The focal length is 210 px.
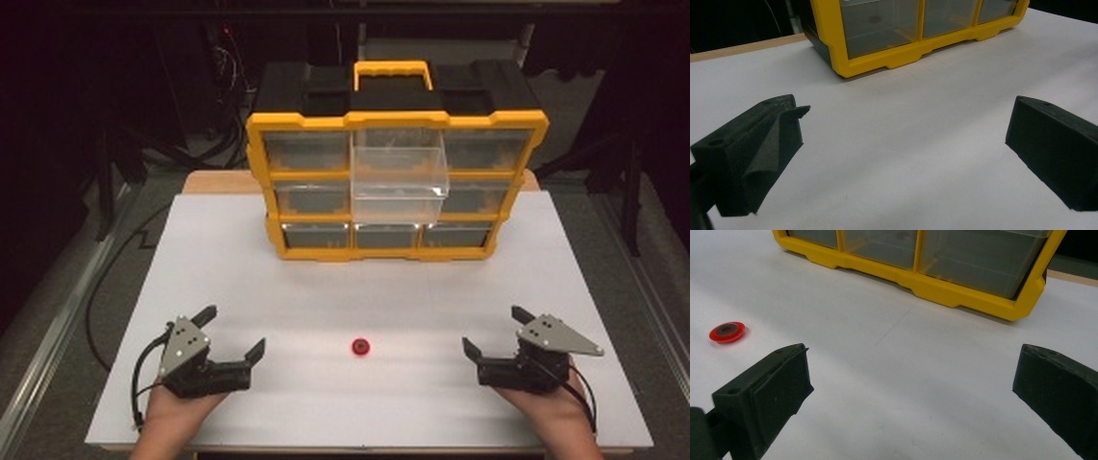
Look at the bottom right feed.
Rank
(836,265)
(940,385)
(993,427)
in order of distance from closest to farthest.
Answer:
(993,427) → (940,385) → (836,265)

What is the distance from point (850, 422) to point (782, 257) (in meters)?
0.319

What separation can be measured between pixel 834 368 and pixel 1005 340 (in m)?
0.171

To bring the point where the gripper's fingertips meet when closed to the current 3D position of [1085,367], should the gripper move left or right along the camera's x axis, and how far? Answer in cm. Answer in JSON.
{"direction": "right", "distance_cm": 5.5}

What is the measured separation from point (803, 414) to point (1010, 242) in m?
0.229

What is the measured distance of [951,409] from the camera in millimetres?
156

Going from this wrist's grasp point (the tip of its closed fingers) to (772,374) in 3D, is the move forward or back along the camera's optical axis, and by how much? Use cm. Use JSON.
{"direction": "back", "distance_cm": 4.7}

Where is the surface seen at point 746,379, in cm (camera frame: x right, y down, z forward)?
(-4.3, 1.0, 6.1)

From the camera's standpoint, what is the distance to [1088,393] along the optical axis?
6.3 centimetres

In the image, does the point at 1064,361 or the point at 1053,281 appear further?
the point at 1053,281

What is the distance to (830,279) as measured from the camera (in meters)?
0.296

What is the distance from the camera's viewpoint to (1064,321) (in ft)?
0.796

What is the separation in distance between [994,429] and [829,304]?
0.692 ft

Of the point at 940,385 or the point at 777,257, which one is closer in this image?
the point at 940,385

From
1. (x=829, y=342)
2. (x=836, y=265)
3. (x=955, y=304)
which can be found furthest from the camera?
(x=836, y=265)

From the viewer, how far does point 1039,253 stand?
0.184 metres

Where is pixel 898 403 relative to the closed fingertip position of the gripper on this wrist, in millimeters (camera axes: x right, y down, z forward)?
(-5, 38, 45)

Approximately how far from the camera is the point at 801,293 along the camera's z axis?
0.868 feet

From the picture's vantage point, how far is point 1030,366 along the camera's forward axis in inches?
3.24

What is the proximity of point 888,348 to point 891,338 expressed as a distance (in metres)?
0.014

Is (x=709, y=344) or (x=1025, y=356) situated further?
(x=709, y=344)

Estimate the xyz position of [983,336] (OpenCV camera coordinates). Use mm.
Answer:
(93, -8, 218)

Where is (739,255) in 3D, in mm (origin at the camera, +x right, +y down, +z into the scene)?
(-252, -147, 340)

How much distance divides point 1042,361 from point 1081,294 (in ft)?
1.005

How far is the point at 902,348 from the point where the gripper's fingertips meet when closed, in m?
0.089

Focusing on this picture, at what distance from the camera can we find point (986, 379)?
178 mm

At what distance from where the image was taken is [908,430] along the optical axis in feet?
0.469
